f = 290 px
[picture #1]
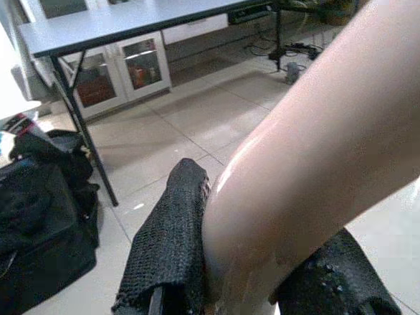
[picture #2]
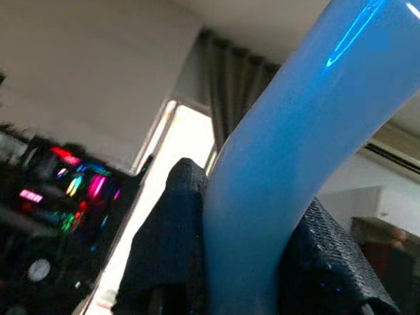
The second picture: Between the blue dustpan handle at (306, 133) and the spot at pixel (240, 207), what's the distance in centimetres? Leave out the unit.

2.0

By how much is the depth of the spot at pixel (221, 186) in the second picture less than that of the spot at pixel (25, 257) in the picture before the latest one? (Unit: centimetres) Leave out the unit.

75.6

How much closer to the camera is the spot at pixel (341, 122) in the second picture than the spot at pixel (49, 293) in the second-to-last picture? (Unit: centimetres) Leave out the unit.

86.6

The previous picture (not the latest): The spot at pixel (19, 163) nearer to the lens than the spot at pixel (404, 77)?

No.

